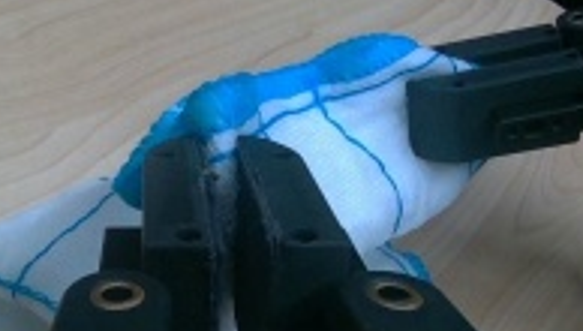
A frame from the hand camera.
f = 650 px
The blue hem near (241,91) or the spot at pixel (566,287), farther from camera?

the spot at pixel (566,287)

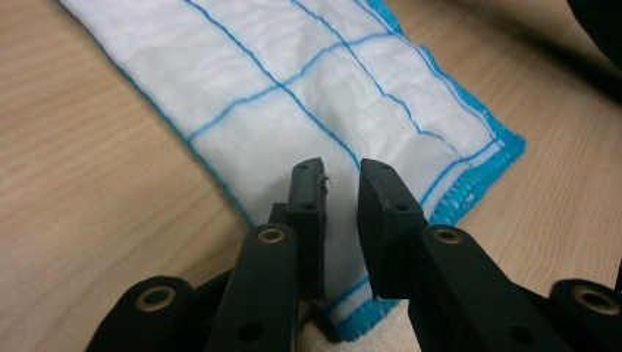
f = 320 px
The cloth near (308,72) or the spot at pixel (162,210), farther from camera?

the cloth near (308,72)

